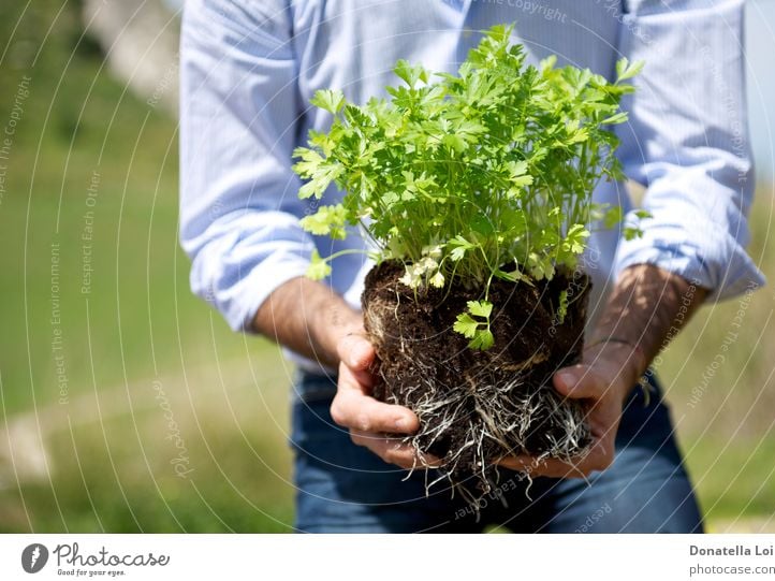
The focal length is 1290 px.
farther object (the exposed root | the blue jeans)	blue jeans
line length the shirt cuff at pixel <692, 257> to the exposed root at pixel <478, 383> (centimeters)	20.8
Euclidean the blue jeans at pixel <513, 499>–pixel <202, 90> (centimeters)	40.5
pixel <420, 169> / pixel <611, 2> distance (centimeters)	25.6
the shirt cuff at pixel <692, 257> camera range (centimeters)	96.9
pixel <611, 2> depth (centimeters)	99.5
